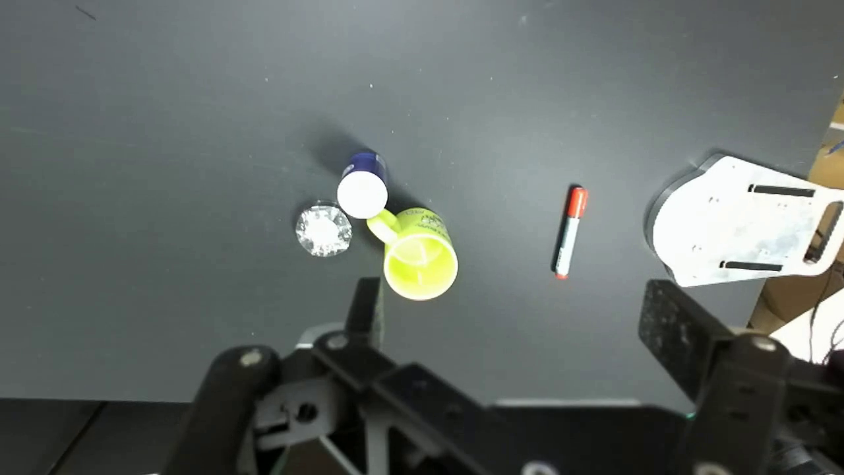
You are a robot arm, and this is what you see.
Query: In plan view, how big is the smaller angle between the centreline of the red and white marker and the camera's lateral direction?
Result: about 84 degrees
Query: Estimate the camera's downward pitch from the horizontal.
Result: about 67 degrees
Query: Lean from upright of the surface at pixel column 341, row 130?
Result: about 90 degrees
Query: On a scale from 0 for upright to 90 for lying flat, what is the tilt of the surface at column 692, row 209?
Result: about 90 degrees
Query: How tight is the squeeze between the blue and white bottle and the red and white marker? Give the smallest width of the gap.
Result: about 24.8 cm
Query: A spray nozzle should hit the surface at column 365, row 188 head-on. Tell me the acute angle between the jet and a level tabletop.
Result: about 87 degrees
